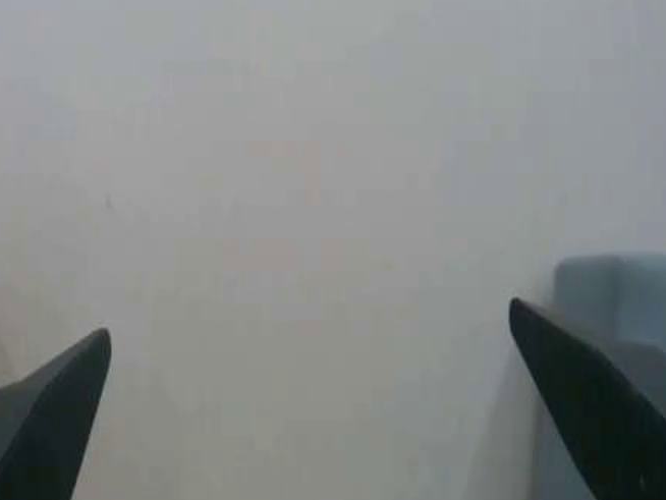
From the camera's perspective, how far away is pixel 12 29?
652 mm

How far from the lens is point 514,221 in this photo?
79.5cm

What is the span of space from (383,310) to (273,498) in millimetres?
263

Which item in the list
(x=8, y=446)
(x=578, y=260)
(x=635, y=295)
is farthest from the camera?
(x=578, y=260)

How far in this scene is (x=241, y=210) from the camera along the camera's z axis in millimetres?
710

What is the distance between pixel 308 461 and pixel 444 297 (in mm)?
275

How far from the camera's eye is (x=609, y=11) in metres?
0.833

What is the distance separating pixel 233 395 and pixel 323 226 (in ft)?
0.742

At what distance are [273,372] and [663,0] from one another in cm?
74.8

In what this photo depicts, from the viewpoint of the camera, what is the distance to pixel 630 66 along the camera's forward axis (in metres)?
0.840

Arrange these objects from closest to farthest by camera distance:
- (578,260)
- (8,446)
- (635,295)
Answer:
(8,446)
(635,295)
(578,260)

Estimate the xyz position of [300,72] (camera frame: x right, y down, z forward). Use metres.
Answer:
(-0.049, -0.194, 0.734)

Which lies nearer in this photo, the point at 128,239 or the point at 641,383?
the point at 641,383

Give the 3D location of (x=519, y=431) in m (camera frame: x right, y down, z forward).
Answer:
(0.284, 0.210, 0.789)

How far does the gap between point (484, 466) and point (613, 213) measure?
0.360 meters

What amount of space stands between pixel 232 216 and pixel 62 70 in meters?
0.284

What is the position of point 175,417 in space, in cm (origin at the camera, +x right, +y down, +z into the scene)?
(-22.5, 17.9, 68.0)

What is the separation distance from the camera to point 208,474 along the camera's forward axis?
2.253 ft

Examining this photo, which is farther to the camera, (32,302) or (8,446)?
(32,302)

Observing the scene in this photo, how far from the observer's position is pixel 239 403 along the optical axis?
700 millimetres

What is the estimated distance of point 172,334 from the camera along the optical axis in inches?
26.89

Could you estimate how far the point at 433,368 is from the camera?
76.2cm

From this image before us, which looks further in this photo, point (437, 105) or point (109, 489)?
point (437, 105)
